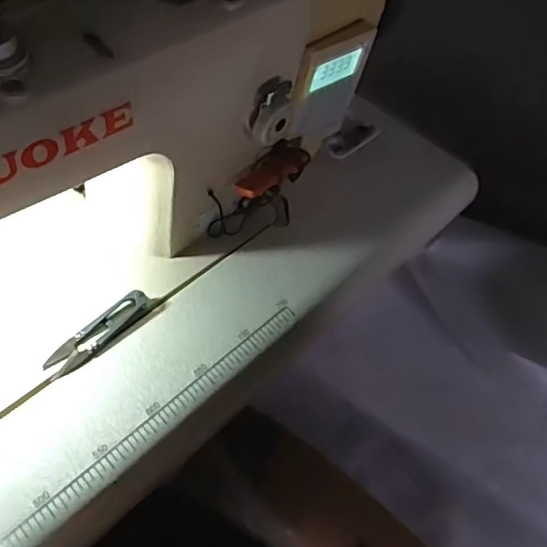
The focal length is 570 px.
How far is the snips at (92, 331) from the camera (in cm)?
47.4
